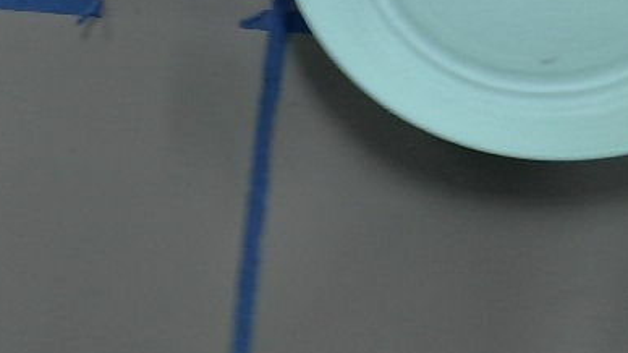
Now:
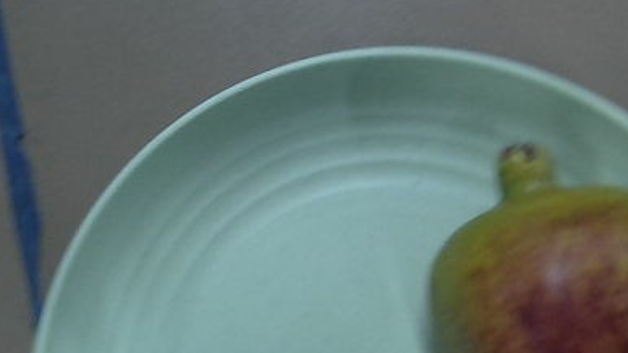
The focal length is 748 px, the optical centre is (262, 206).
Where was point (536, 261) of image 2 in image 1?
out of view
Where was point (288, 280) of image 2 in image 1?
out of view
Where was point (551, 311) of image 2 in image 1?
out of view
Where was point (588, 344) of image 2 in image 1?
out of view
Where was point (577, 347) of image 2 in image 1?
out of view
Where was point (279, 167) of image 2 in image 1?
out of view
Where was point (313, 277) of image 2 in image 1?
out of view
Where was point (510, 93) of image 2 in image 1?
out of view
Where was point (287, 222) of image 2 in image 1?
out of view
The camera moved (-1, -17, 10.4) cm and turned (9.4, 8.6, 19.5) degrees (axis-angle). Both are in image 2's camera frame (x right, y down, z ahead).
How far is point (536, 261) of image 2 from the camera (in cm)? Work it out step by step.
Match in image 1: out of view, so can't triangulate
Estimated depth ≈ 18.0 cm
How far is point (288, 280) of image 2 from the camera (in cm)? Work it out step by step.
Match in image 1: out of view, so can't triangulate
Estimated depth ≈ 25.3 cm
